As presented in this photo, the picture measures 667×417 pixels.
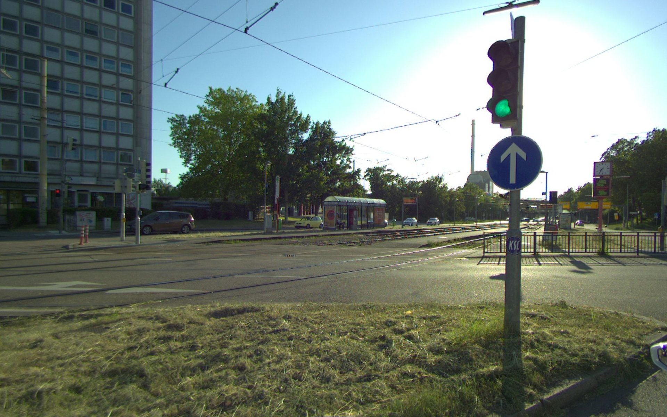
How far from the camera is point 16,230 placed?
2277 centimetres

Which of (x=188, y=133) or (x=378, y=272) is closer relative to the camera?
(x=378, y=272)

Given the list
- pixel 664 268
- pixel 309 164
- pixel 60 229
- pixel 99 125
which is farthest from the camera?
pixel 309 164

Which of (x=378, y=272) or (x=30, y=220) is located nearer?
(x=378, y=272)

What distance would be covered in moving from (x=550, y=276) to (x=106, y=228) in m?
28.7

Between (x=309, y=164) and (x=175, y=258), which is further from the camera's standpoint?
(x=309, y=164)

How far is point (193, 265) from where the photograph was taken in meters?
9.63

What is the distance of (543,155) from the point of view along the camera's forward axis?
388 centimetres

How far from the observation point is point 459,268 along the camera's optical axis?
388 inches

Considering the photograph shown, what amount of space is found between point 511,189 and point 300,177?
41.0 meters

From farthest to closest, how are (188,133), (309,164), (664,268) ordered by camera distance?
1. (188,133)
2. (309,164)
3. (664,268)

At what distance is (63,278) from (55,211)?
24.3 m

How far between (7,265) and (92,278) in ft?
12.1

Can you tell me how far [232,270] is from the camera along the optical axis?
8.97 metres

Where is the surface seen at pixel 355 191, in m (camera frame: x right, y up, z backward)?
(2.97, 2.87, -51.37)

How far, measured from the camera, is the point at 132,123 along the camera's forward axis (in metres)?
35.6

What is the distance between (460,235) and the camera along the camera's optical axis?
24615 mm

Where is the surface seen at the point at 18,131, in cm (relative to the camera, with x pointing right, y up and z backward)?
(-2806, 676, -3028)

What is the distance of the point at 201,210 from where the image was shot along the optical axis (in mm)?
36077

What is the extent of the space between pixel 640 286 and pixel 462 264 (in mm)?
4145

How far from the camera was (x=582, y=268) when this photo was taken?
1020cm

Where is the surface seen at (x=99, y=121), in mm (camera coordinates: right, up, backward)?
(-23377, 8502, -33868)

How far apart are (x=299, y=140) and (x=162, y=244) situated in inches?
1292
